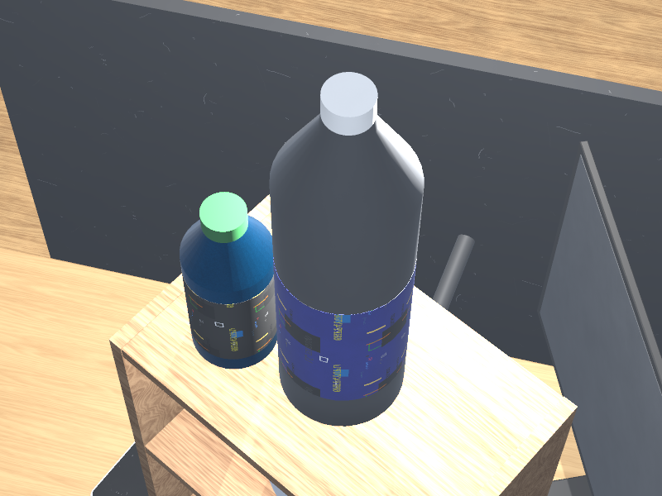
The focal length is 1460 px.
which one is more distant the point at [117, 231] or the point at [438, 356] Given the point at [117, 231] and the point at [438, 356], the farther one from the lens is the point at [117, 231].
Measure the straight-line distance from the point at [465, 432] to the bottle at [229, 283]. The point at [465, 432] and the bottle at [229, 283] are 20.0 centimeters apart.
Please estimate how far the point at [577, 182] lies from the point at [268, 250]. The 3D distance between the point at [577, 182] and the point at [268, 250] comes to 55.1 centimeters.
